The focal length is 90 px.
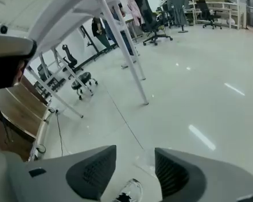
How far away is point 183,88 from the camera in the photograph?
561mm

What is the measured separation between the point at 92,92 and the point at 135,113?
0.738 metres

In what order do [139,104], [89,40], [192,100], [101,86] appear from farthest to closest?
[89,40] → [101,86] → [139,104] → [192,100]

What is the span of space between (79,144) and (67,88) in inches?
78.66

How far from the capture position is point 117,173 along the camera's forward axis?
1.234 ft

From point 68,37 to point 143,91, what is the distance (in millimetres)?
4239

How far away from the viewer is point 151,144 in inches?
16.22

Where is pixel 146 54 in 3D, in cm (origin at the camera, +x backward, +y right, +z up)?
(-132.5, 30.9, 76.9)

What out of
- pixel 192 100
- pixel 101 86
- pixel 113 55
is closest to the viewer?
pixel 192 100

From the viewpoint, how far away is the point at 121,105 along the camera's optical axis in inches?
28.15

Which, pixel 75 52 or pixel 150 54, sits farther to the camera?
pixel 75 52

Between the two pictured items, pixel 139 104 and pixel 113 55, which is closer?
pixel 139 104

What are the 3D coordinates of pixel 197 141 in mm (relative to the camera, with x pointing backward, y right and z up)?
(-310, 339, -196)

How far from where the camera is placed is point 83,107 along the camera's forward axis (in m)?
0.985

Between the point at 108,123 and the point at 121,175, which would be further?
the point at 108,123

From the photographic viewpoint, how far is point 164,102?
1.828 ft

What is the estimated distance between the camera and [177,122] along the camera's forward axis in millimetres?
426

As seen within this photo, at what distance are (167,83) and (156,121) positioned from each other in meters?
0.367

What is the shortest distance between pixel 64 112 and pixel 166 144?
1.368 metres

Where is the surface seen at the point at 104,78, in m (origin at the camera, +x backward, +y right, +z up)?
(-1.303, -0.334, 0.346)

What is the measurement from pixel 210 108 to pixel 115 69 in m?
1.354

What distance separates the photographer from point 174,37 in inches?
63.99

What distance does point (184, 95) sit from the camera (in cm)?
52.0
